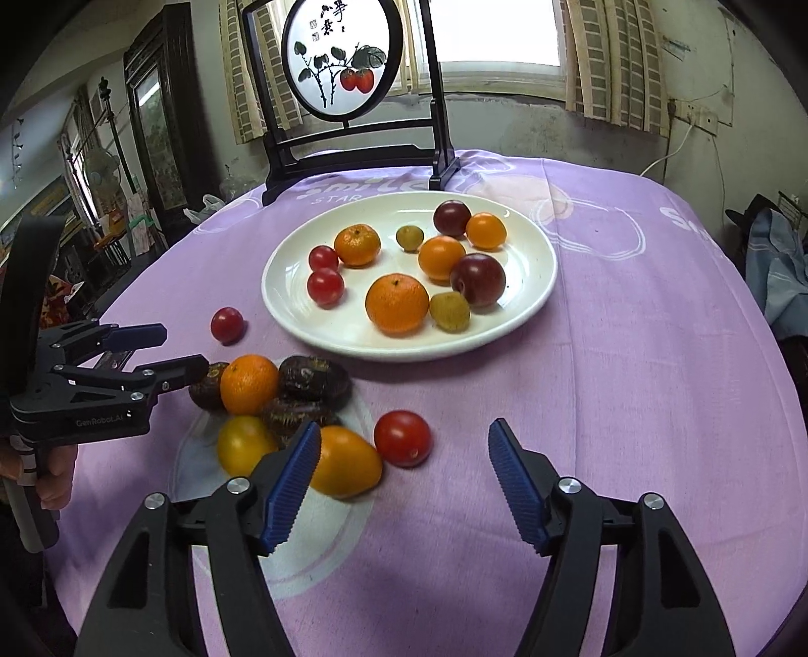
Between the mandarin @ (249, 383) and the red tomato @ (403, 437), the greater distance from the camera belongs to the mandarin.
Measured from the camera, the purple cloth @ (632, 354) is 18.2 cm away.
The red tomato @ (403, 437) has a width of 3.0 cm.
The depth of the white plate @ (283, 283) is 25.7 cm.
